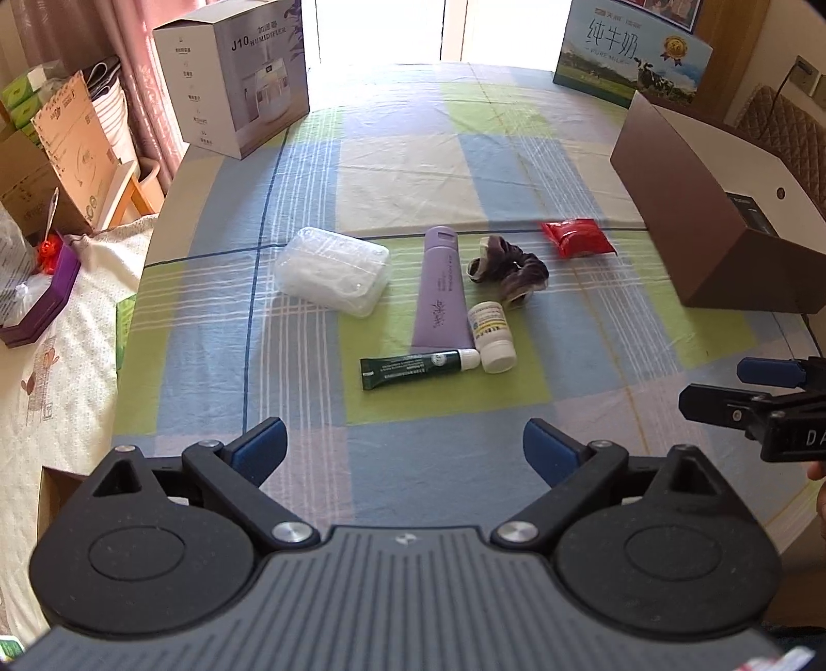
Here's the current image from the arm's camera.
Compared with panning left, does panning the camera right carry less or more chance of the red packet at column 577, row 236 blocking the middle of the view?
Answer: more
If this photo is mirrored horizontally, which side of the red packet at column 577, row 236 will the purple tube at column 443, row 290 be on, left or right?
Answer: right
